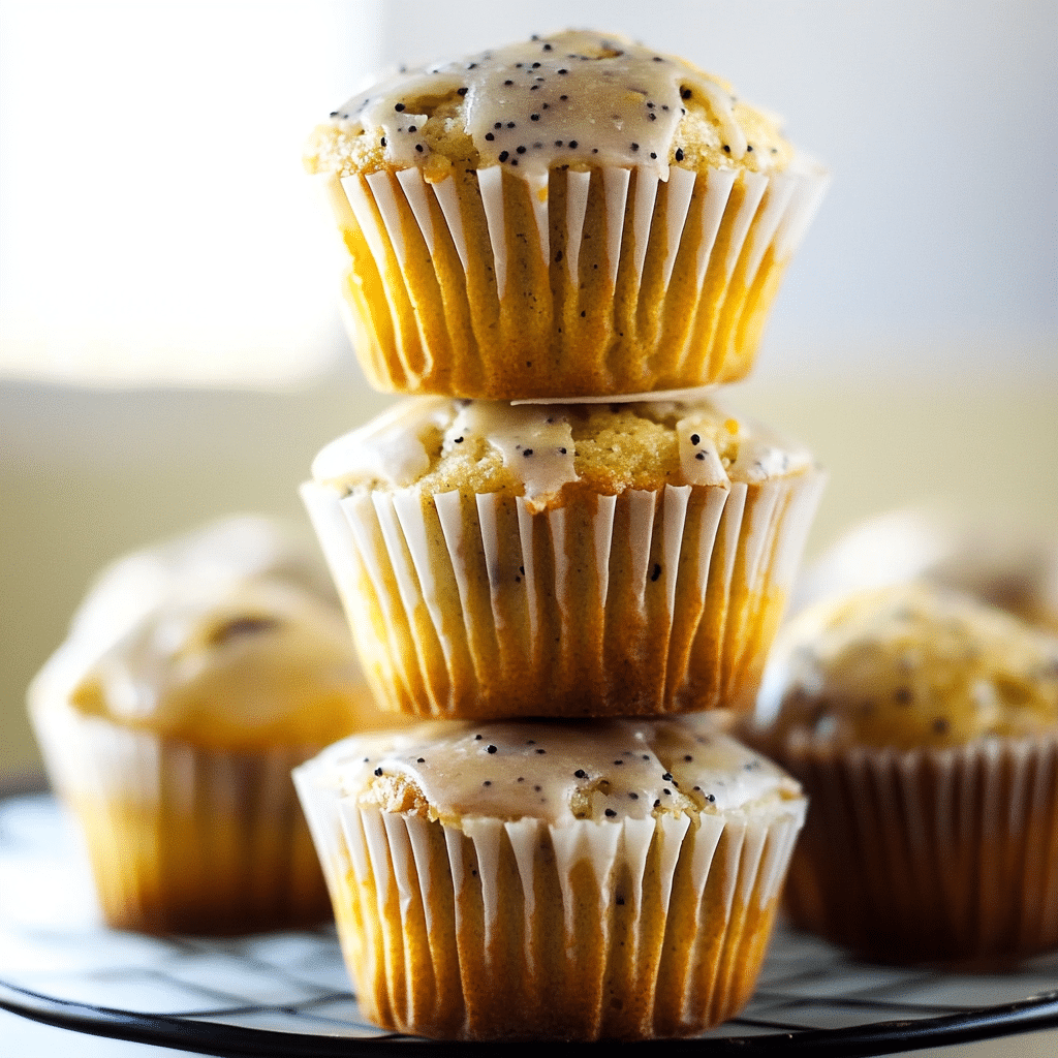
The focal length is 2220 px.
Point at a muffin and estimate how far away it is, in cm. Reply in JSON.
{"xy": [561, 556], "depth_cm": 29.3}
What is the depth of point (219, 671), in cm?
36.6
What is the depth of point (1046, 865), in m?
0.348
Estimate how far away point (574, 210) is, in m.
0.285
